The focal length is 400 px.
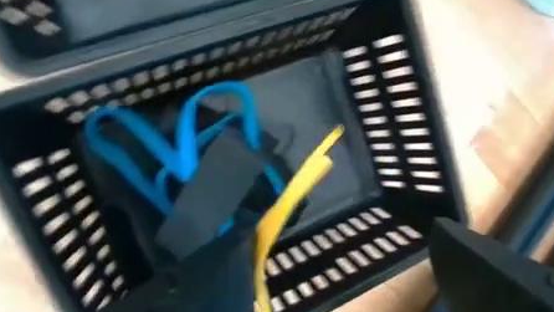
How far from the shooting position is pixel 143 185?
6.70 inches

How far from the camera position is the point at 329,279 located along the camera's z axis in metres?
0.168

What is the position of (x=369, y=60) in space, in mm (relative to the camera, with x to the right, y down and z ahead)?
(43, -44, 185)

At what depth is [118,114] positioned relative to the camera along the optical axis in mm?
160

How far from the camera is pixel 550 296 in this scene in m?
0.062

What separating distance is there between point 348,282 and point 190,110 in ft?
0.307

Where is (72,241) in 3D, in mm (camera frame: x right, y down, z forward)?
(-72, 30, 147)

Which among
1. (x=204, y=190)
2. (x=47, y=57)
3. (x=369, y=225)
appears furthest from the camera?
(x=369, y=225)

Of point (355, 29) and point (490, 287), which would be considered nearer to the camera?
point (490, 287)

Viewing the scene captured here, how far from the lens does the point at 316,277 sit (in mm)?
172

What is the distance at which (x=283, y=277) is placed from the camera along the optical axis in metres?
0.179

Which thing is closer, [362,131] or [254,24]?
[254,24]

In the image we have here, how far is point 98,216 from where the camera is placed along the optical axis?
6.80 inches

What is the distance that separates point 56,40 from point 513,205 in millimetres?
257

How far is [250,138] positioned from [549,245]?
22.4 cm

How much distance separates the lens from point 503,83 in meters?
0.238

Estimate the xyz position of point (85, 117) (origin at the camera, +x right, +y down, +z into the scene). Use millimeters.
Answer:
(-74, -15, 164)

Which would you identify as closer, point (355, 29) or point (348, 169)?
point (355, 29)

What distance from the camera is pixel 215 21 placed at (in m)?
0.137

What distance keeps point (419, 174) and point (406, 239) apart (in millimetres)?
31

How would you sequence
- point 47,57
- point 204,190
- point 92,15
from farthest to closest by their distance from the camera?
point 92,15, point 204,190, point 47,57
